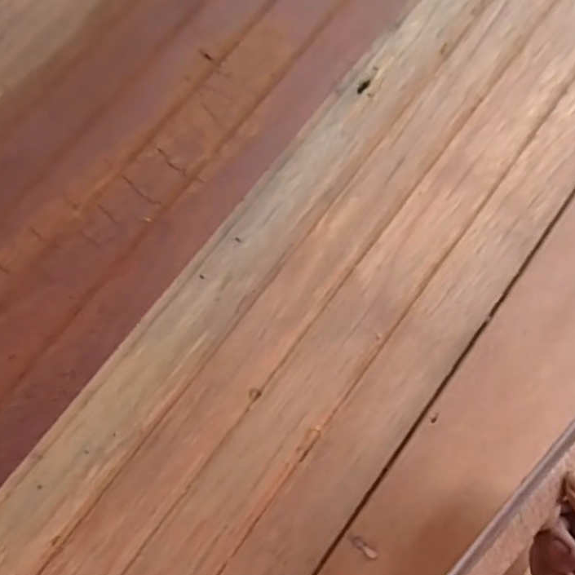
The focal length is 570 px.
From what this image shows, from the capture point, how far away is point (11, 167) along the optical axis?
443 mm

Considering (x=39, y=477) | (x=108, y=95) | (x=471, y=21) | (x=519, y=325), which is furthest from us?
(x=471, y=21)

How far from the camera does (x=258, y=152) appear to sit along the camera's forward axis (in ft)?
1.522

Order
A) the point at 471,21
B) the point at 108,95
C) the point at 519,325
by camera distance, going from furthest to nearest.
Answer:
1. the point at 471,21
2. the point at 108,95
3. the point at 519,325

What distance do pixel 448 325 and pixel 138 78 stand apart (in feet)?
1.037

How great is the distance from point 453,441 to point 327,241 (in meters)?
0.170

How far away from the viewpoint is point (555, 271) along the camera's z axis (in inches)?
17.16

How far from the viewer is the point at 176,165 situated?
1.492ft

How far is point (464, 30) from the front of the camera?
20.21 inches

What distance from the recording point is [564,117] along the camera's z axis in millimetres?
488

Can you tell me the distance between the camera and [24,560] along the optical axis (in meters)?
0.350

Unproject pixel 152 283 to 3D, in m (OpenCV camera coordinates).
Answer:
(-0.102, -0.002, 0.422)

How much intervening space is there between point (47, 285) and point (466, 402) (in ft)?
1.031

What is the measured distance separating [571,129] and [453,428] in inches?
10.39

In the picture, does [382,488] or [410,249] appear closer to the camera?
[382,488]

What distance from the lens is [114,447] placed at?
1.239 feet

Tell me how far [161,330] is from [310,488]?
0.153 meters

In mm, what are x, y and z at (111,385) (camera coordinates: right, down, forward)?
(-126, 70, 392)

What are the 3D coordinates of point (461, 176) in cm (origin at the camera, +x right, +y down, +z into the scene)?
(13.4, -8.5, 46.5)

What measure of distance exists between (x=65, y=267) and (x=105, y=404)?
4.34 inches

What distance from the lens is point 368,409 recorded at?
1.310ft

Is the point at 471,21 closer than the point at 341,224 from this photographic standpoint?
No

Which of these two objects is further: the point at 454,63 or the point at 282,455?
the point at 454,63
